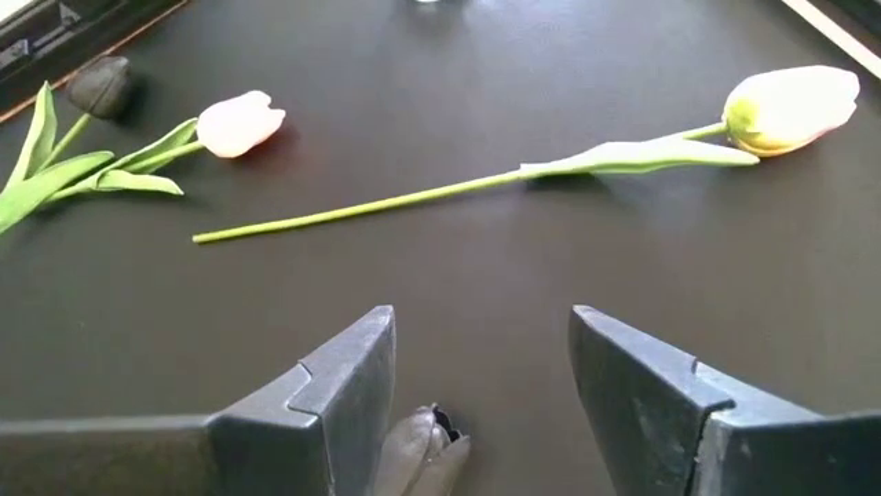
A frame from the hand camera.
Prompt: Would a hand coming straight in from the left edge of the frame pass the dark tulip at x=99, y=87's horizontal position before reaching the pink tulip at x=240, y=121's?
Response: yes

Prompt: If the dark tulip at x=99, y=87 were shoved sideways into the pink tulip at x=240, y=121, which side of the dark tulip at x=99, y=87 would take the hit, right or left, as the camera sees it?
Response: right

